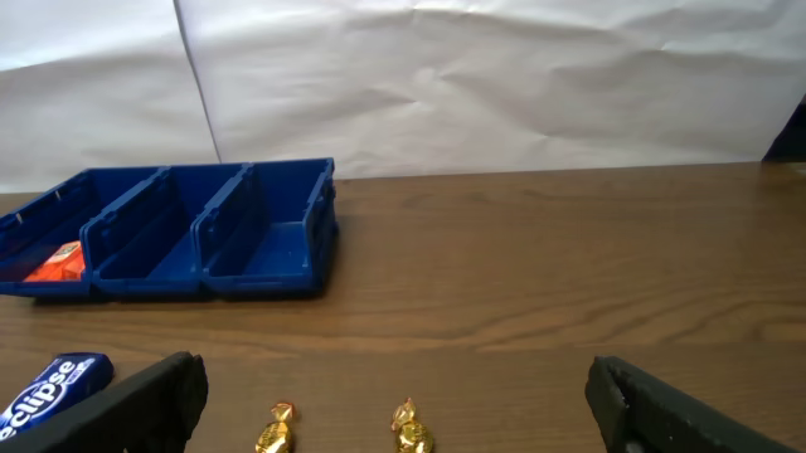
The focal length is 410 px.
Q1. How far vertically does the gold candies seen at [278, 429] sit from the gripper's forward line, in the gripper's own frame? Roughly is fine.
A1. Down 15cm.

Q2. Along the approach axis, how far is the gold candies seen at [278, 429] ahead of the jaws? Roughly is fine.
A2. About 9cm.

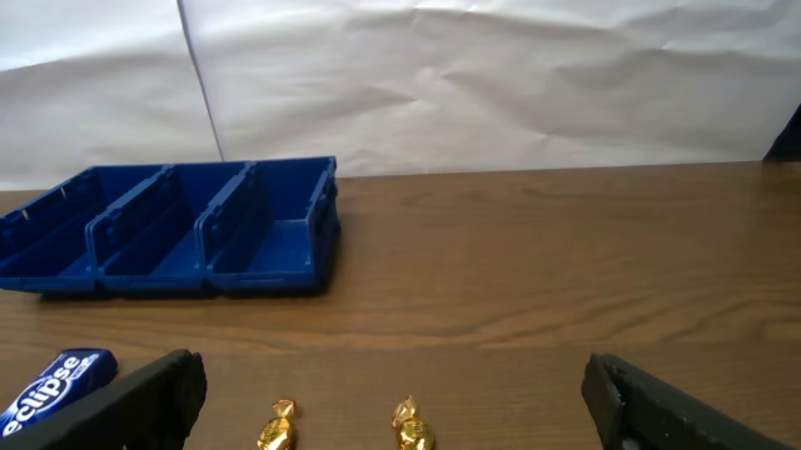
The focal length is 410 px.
Q3. How far vertically does the blue pack seen at [53, 386] sit from the gripper's forward line, in the gripper's own frame? Roughly is fine.
A3. Down 15cm.

Q4. Along the approach axis, how far is the blue pack seen at [53, 386] ahead of the jaws? Roughly is fine.
A4. About 11cm.

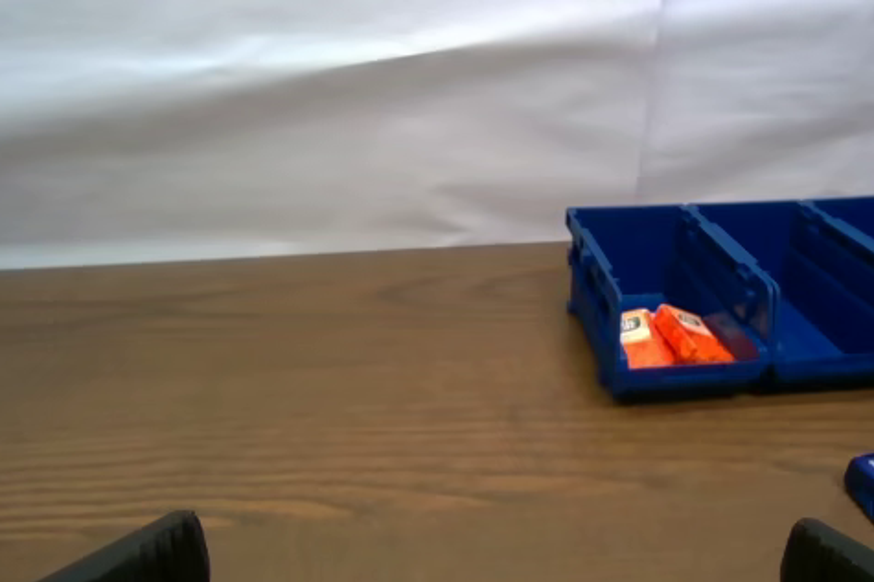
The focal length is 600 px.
Q5. Along the approach axis, how far is the orange packs seen at [674, 339] ahead of the jaws? Roughly is fine.
A5. About 28cm.

